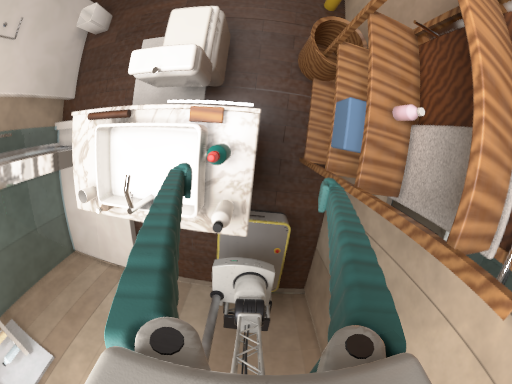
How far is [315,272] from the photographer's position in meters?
1.69

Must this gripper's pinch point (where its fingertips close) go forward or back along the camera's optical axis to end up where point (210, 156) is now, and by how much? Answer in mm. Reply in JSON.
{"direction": "forward", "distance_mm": 268}

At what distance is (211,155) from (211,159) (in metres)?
0.01

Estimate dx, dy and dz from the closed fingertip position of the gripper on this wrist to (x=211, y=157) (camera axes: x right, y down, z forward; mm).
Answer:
(-128, -88, 269)

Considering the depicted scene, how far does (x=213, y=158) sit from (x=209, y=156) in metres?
0.01

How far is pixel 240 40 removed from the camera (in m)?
1.30

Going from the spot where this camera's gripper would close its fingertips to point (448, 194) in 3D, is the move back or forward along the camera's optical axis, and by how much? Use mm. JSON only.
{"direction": "forward", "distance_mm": 118}

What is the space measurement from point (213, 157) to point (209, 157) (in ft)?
0.04

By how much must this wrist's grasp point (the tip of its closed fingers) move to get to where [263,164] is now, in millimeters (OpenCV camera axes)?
(58, -203, 1277)

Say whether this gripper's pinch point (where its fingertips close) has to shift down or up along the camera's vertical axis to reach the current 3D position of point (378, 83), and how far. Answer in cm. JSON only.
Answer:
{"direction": "up", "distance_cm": 37.6}

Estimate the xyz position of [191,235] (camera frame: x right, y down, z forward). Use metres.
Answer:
(-0.580, 0.391, 1.749)

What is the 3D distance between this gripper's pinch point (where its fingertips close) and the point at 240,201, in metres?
0.52

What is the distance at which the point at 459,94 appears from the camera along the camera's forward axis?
36.6 centimetres

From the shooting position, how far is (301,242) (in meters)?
1.77

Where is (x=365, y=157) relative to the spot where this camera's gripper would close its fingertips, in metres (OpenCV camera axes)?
(0.383, -0.110, 0.337)

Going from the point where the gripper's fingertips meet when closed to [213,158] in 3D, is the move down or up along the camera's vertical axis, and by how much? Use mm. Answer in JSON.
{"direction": "up", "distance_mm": 85}

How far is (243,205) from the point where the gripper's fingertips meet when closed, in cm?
52.8

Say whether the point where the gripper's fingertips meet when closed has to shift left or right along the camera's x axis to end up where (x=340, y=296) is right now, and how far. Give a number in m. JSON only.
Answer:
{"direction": "right", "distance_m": 0.039}

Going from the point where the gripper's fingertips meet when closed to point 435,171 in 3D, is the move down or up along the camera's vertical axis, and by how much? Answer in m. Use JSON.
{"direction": "up", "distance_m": 0.056}

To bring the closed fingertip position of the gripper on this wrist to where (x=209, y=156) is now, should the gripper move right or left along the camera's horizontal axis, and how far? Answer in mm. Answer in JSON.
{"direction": "left", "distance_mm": 134}
